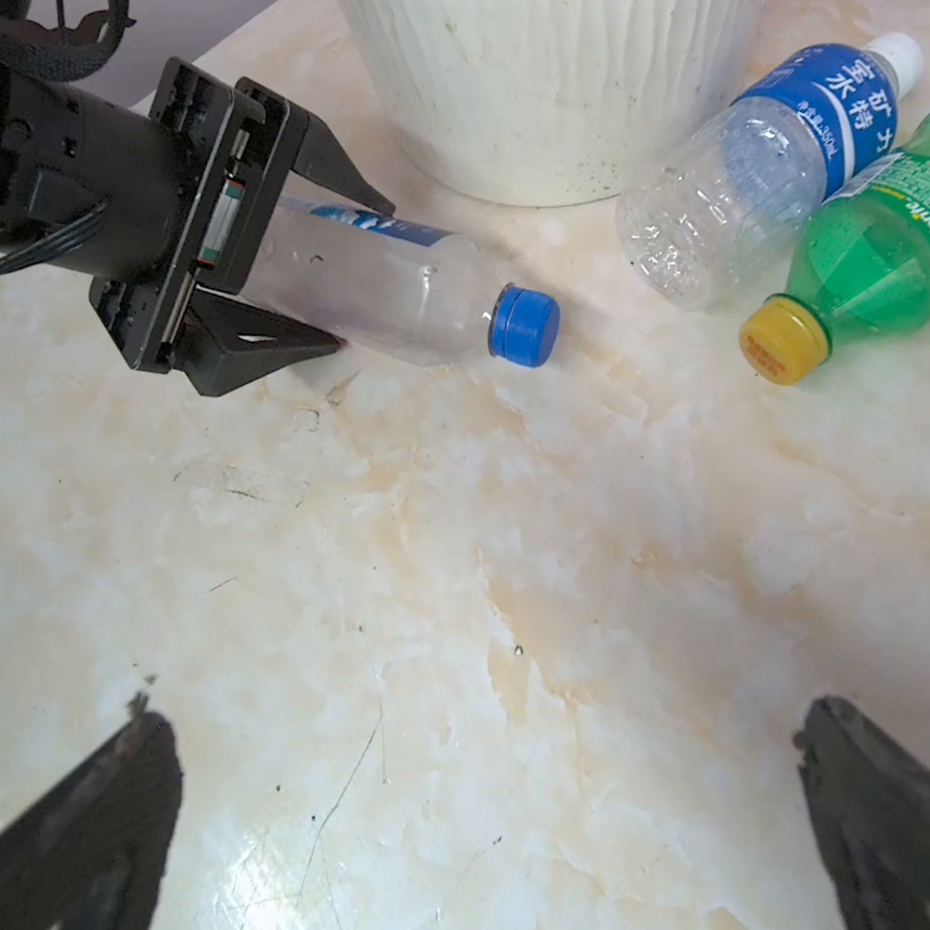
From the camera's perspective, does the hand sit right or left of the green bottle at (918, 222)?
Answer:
Left.
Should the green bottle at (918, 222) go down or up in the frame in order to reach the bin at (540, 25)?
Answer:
Up.
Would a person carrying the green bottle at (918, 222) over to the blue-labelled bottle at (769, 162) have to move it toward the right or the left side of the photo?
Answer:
Left.
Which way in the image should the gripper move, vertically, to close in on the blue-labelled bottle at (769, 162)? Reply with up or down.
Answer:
Up.
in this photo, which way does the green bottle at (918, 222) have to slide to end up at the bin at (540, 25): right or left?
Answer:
Left.
